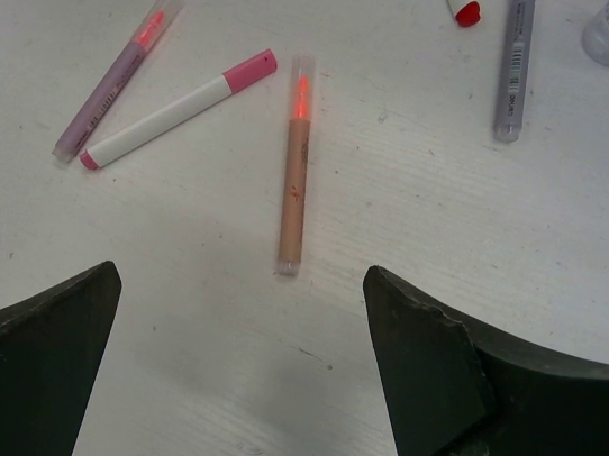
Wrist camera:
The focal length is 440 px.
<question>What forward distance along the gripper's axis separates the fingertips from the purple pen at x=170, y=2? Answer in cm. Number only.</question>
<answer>18.9</answer>
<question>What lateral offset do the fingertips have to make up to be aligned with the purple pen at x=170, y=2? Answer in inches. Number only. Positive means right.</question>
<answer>-1.9</answer>
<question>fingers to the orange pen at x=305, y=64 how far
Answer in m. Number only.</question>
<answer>0.146</answer>
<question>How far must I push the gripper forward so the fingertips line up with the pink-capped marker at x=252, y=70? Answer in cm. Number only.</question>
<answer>14.1</answer>
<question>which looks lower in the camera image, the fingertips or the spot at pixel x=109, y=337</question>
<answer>the spot at pixel x=109, y=337</answer>
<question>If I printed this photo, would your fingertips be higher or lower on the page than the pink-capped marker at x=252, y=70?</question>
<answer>lower</answer>
